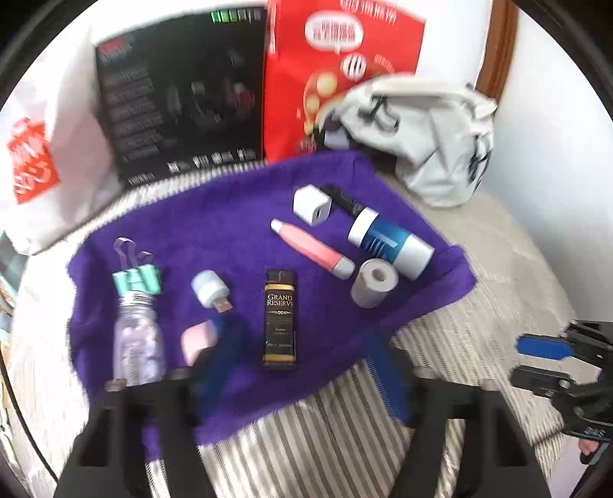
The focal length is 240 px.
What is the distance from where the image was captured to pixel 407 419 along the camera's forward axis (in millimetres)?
59

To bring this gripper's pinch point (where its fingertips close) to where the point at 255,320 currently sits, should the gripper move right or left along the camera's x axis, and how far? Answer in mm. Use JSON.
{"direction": "left", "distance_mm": 36}

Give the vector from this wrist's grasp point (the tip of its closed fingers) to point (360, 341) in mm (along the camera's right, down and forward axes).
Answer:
(37, 13, 9)

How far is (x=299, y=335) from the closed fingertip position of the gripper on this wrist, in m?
0.04

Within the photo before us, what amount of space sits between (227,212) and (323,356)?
0.568ft

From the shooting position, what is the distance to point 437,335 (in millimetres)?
182

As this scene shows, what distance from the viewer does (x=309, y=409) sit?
14.3 centimetres

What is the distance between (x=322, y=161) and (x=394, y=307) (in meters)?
0.19

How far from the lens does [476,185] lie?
28.4 cm

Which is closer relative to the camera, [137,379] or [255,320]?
[137,379]

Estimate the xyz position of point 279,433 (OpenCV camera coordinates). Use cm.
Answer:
(-1.6, 11.5, 13.1)

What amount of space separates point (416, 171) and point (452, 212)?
3.55 inches

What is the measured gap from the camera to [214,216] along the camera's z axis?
233 millimetres

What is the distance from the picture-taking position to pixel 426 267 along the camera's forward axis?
207mm

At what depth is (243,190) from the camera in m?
0.24

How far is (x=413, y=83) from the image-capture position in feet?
0.59

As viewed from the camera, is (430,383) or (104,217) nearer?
(430,383)

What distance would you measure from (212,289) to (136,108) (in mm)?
247

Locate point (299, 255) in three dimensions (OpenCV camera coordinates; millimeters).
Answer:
(-3, -9, 215)

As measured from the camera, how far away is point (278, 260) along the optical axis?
0.692 ft

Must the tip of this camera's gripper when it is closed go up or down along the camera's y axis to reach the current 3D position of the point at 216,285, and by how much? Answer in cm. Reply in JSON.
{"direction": "up", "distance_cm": 2.0}

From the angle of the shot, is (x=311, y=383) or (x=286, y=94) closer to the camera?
(x=311, y=383)

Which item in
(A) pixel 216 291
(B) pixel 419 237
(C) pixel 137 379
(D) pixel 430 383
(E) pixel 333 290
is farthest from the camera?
(B) pixel 419 237

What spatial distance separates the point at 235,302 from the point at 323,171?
0.628ft

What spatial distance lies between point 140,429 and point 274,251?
182 mm

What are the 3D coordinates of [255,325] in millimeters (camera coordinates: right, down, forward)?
(-36, 46, 173)

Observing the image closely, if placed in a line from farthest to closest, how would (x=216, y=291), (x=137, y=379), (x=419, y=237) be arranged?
1. (x=419, y=237)
2. (x=216, y=291)
3. (x=137, y=379)
